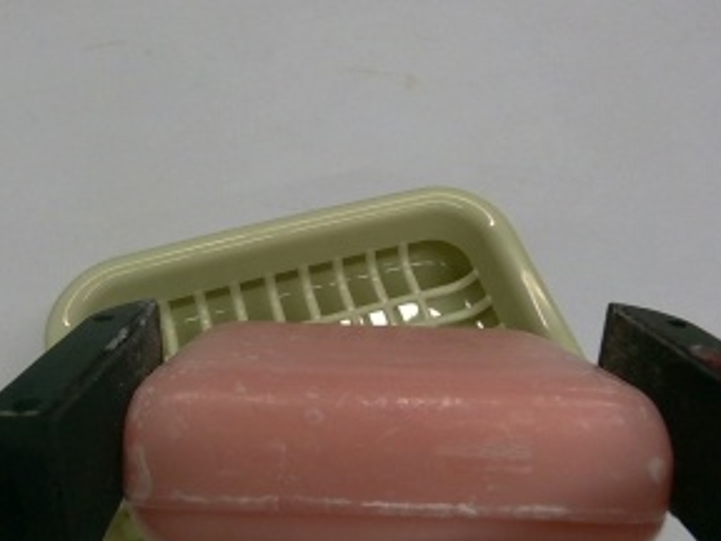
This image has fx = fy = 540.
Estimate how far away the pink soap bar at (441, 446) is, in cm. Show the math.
Physical span ≈ 7.1 cm
Opposite edges: (126, 439), (669, 452)
Span in the image = √((669 − 126)² + (452 − 439)²) = 543 px
Depth = focal length × physical span / span in the image = 540 × 7.1 / 543 = 7.1 cm
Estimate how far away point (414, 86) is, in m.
0.219
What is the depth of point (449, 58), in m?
0.228
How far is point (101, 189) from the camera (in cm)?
19.0
